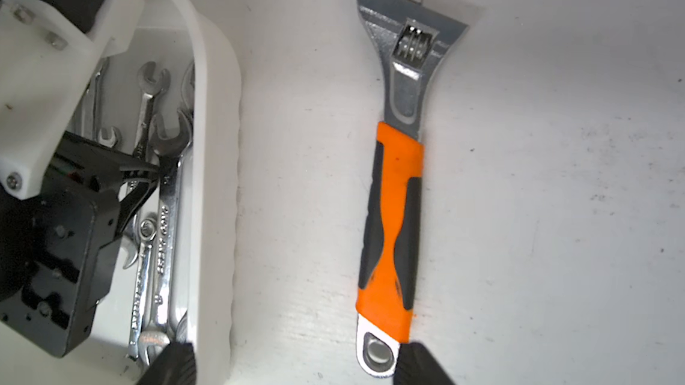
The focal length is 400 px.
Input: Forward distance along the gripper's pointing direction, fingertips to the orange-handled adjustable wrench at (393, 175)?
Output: It's 4.2in.
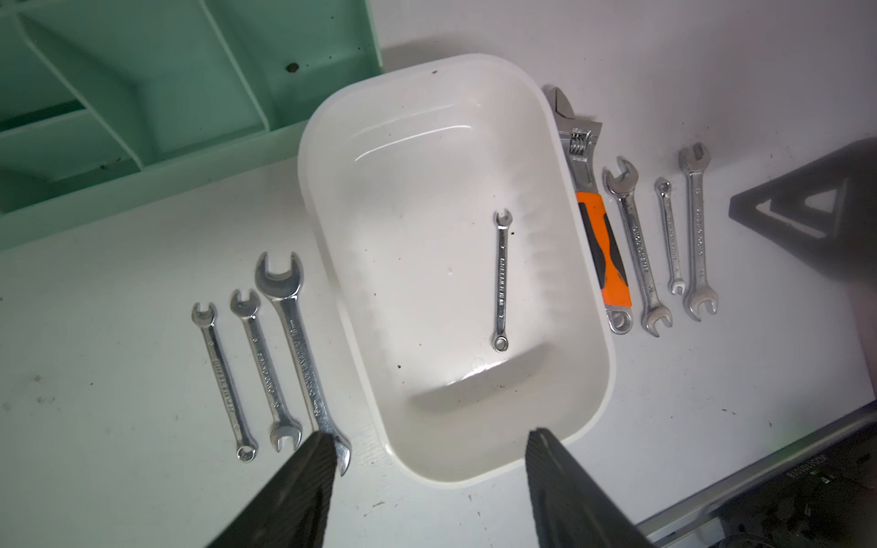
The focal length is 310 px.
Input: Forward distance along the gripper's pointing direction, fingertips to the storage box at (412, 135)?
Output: It's 8.1in.
